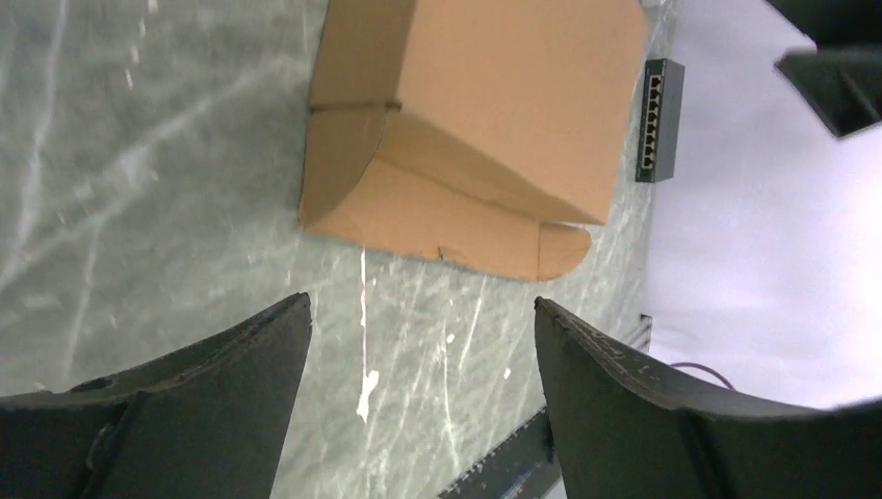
* **side shift to align with the box seen at column 469, row 96 (meters):** right: 0.019
* **forward gripper travel left to the box seen at column 469, row 96 (meters):** 0.113
